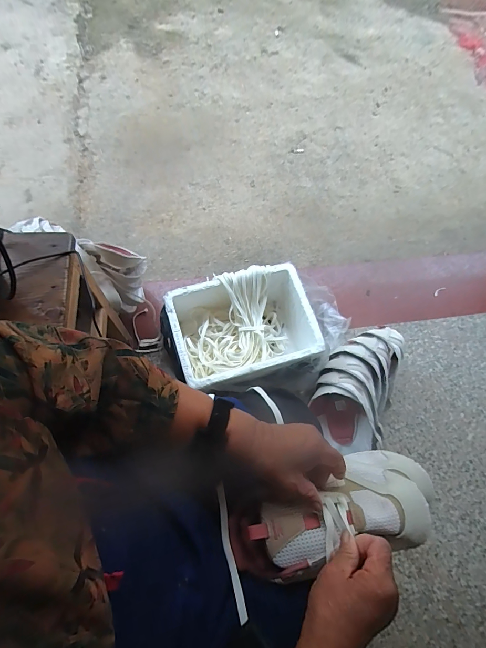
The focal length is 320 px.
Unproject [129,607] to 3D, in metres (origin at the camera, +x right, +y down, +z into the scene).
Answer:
(-0.111, 0.278, 0.279)

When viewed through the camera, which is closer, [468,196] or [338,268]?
[338,268]

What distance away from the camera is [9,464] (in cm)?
19.2

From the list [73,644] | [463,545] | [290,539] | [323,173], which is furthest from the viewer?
[323,173]

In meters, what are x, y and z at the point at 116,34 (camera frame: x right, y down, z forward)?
(-0.621, -1.385, 1.782)

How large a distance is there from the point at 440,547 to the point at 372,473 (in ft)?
1.962

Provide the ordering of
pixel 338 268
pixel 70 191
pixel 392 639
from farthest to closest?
pixel 70 191 > pixel 338 268 > pixel 392 639

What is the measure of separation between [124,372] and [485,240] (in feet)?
4.599

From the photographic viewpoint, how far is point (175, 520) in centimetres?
33.2

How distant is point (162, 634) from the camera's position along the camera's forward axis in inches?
10.68

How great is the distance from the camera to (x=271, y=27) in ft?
6.200

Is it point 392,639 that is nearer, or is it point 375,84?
point 392,639

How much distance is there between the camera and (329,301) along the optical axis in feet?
3.221

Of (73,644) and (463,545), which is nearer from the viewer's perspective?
(73,644)

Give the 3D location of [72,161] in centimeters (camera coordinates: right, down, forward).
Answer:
(-65.0, -60.0, 131.7)

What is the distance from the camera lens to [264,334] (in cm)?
85.2

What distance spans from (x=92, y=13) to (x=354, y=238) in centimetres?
185.0

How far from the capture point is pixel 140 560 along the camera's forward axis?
0.998 ft

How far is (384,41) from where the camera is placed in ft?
6.346

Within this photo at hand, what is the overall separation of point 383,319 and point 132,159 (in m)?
1.099

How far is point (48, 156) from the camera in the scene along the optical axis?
1.331 meters

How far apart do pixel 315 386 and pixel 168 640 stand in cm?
63.6

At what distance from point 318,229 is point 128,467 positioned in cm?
105.3
